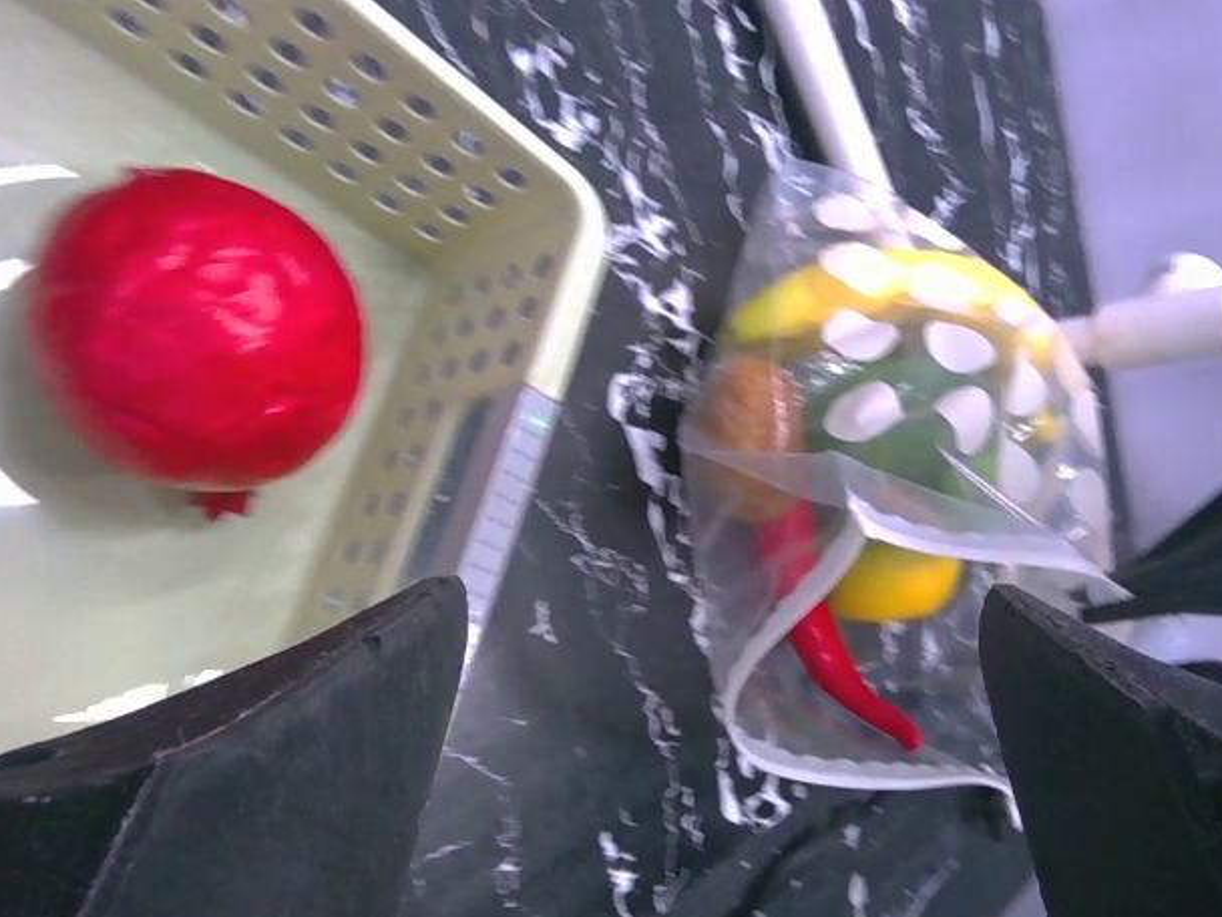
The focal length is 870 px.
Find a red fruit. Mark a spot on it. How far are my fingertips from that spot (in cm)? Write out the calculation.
Where the fingertips would meet: at (718, 593), depth ≈ 14.9 cm
Red fruit: at (193, 300), depth ≈ 18.9 cm
Forward = object depth - fingertip depth = 18.9 - 14.9 = 4.0 cm
Right of the fingertips ≈ -11.6 cm
Down from the fingertips ≈ -5.9 cm
Distance = √(forward² + right² + down²) = √(4.0² + (-11.6)² + (-5.9)²) = 13.6 cm
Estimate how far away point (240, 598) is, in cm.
24.9
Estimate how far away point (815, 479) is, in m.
0.317
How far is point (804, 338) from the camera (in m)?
0.341
